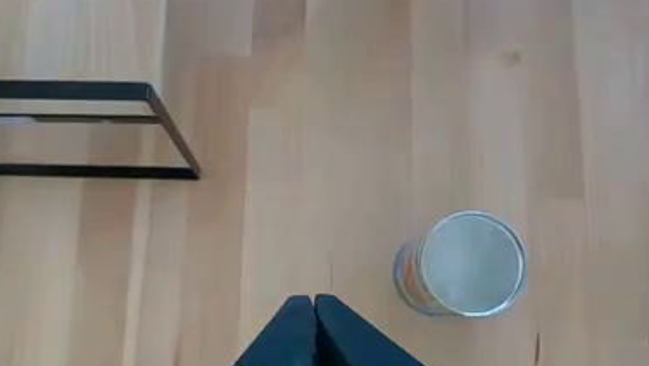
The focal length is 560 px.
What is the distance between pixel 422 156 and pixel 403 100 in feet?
0.169

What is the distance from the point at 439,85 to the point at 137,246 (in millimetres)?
295

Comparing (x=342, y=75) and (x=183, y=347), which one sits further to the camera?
(x=342, y=75)

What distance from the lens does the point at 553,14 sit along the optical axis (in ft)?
1.735

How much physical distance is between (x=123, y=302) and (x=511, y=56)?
0.396m

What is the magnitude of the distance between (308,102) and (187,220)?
0.146 m

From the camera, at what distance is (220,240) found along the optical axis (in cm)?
46.2

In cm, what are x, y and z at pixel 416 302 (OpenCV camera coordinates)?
(6.8, 9.1, 42.6)

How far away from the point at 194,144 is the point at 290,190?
0.308ft

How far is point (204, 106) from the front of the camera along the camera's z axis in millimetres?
490

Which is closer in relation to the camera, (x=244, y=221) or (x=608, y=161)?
(x=244, y=221)

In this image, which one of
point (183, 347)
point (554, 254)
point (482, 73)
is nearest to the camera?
point (183, 347)

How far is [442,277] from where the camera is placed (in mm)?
371

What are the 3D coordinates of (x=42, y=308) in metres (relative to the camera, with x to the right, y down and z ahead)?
(-0.237, 0.105, 0.439)

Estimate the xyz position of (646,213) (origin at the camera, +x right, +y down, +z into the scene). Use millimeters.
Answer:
(262, 26, 490)

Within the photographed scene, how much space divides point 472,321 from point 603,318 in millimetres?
104

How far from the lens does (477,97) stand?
50.6cm

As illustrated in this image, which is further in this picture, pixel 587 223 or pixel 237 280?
pixel 587 223

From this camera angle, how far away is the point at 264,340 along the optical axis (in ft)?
0.264

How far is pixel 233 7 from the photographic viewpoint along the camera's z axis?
20.22 inches

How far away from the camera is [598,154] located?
19.68 inches

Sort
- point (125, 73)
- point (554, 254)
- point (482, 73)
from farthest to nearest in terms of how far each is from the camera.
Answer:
point (482, 73) → point (554, 254) → point (125, 73)

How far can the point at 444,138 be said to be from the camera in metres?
0.495
